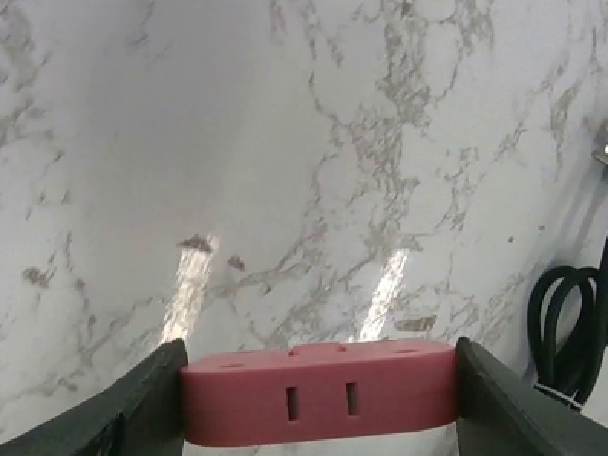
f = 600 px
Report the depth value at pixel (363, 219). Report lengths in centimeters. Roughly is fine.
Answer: About 29 centimeters from the camera.
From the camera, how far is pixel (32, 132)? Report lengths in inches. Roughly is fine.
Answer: 9 inches or so.
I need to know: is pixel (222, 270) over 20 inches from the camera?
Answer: Nope
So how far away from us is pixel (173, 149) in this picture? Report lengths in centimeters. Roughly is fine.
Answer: About 24 centimeters.
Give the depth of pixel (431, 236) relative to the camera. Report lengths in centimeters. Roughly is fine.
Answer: The depth is 30 centimeters.
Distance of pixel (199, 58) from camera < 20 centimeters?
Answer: Nope
